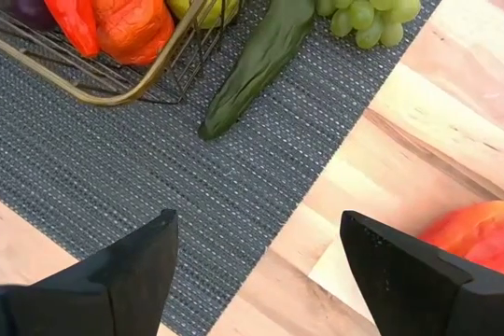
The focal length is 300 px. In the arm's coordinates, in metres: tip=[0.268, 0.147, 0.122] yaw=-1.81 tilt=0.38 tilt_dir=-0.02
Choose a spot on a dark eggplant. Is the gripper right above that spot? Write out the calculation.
Dark eggplant: at (27, 13)
Going straight down, the gripper lands at: (262, 194)
Gap right in the picture ≈ -0.141 m
Gap up in the picture ≈ 0.113 m
Picture right, in the arm's axes = (cos(yaw), sin(yaw)) = (cos(-1.81), sin(-1.81)) = (-0.237, -0.972)
Picture up, in the arm's axes = (-sin(yaw), cos(yaw)) = (0.972, -0.237)
Move = gap right · picture right + gap up · picture up = -0.141 · (-0.237, -0.972) + 0.113 · (0.972, -0.237) = (0.143, 0.110) m
Goal = tip + move = (0.268, 0.147) + (0.143, 0.110) = (0.411, 0.257) m
Length of the move = √(0.143² + 0.110²) = 0.180 m
Lined up (within 0.02 m)? 0.180 ≥ 0.02, so no
